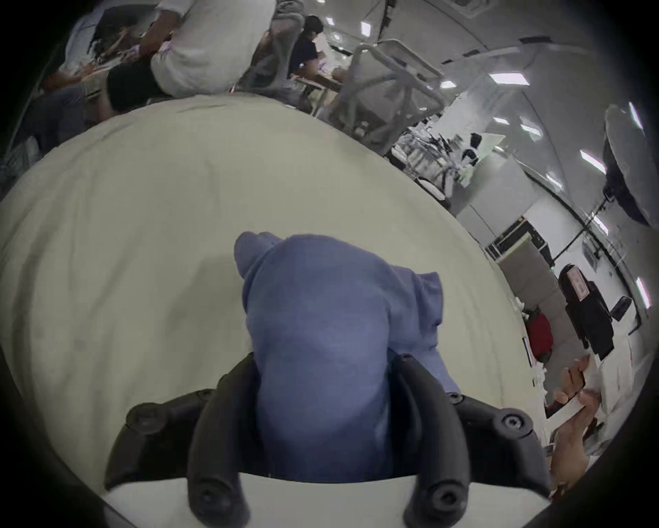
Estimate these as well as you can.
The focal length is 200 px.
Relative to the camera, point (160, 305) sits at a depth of 0.102 meters.
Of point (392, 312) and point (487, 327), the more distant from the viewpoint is point (487, 327).
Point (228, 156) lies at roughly 0.239 meters from the camera.
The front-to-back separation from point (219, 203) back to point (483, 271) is 0.446 meters.
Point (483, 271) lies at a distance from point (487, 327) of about 0.382 meters.
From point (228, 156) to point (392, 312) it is 0.298 meters.
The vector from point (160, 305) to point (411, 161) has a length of 4.277 meters.
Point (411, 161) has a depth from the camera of 3.380 meters.
